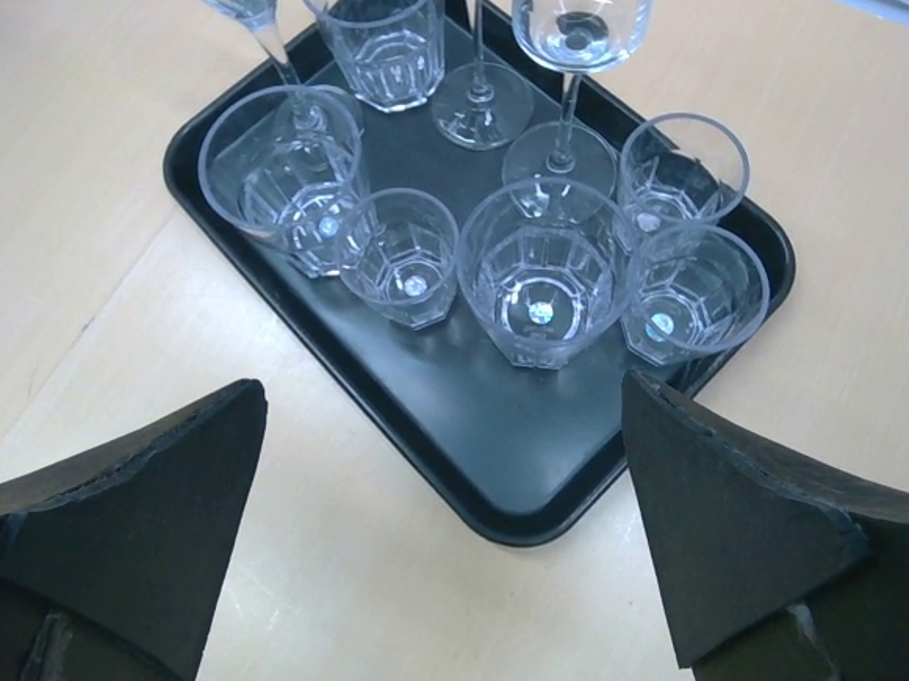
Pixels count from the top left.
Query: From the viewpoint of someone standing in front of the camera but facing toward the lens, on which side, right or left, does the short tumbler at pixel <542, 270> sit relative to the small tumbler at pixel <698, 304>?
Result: right
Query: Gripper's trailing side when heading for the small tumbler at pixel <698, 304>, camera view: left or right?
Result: left
